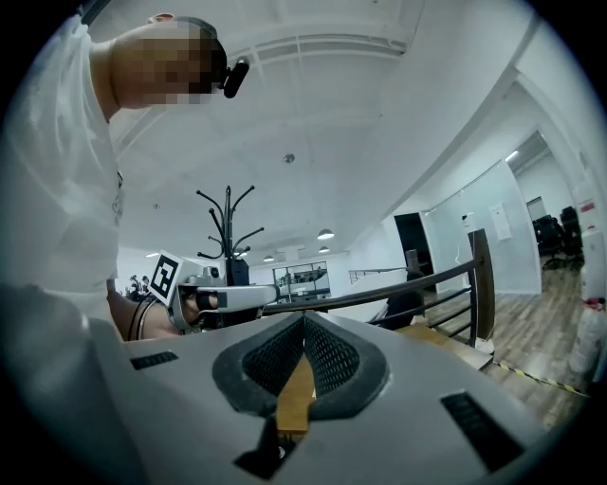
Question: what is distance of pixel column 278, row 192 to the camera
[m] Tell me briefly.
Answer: About 3.85 meters.

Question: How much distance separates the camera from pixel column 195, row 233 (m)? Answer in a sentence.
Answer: I'd say 4.31 meters.

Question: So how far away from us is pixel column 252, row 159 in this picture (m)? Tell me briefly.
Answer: 2.65 meters, roughly.

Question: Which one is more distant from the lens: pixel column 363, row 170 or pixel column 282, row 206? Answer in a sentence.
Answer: Pixel column 282, row 206 is farther.

